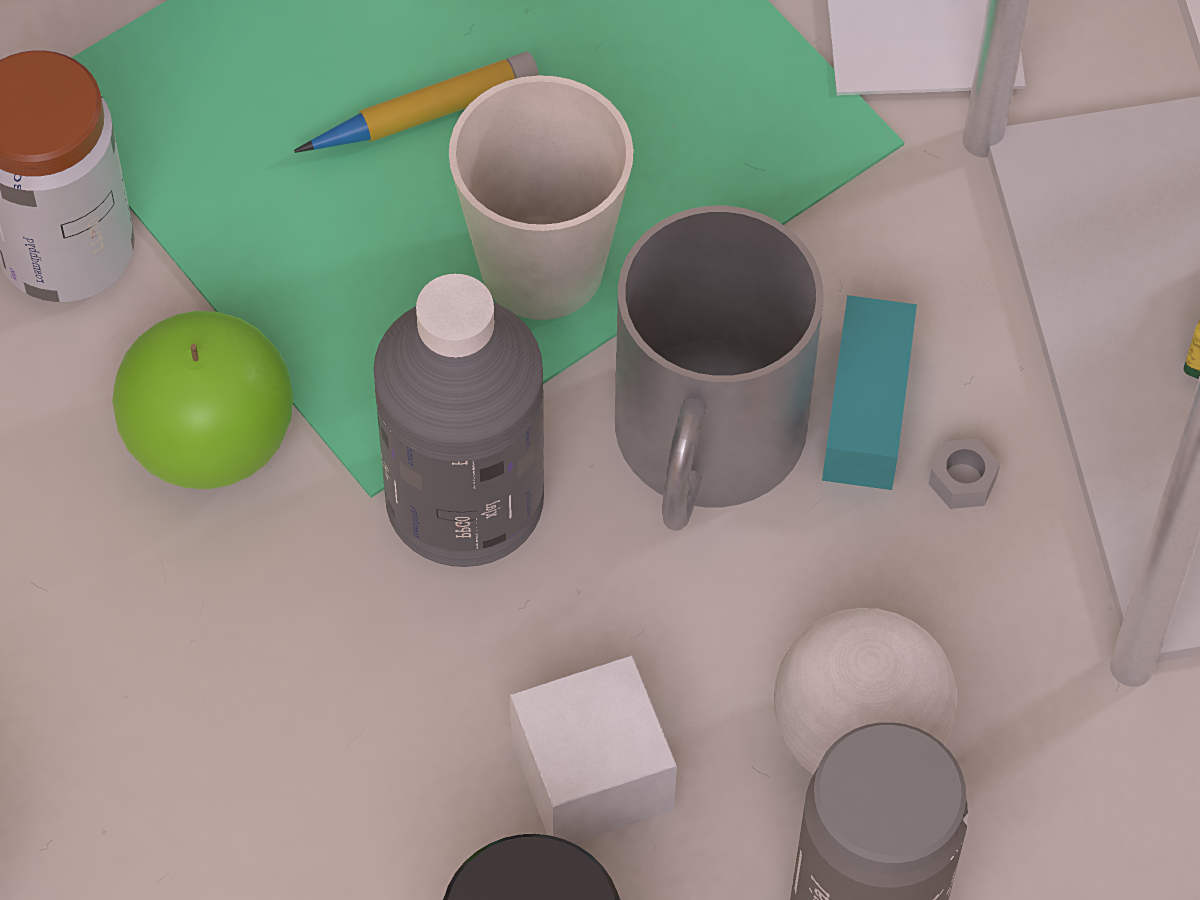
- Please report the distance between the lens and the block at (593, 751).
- 1.44m.
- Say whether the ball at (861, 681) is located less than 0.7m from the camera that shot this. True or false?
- False.
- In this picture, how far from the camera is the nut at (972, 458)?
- 1.54m.
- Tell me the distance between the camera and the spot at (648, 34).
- 1.65m.
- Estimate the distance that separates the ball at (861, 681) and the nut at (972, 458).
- 0.16m.
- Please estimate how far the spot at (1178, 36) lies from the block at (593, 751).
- 0.46m.
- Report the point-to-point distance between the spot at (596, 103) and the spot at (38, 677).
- 0.33m.
